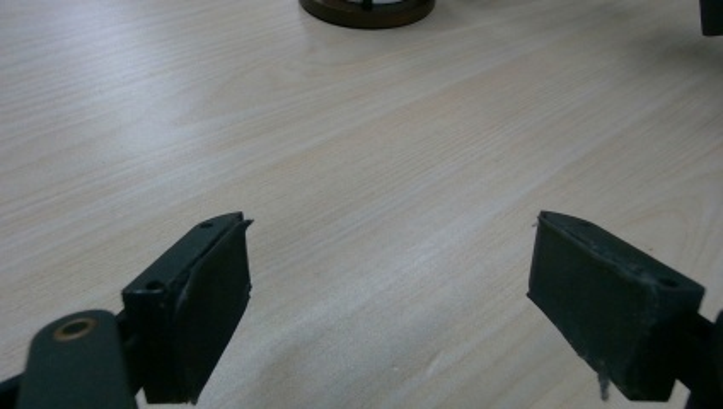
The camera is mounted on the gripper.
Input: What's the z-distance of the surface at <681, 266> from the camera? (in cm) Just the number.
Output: 14.8
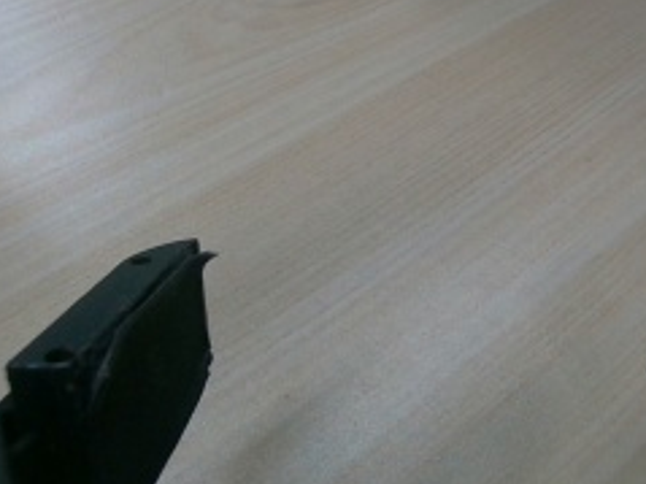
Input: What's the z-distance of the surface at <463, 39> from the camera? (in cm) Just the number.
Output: 19.4
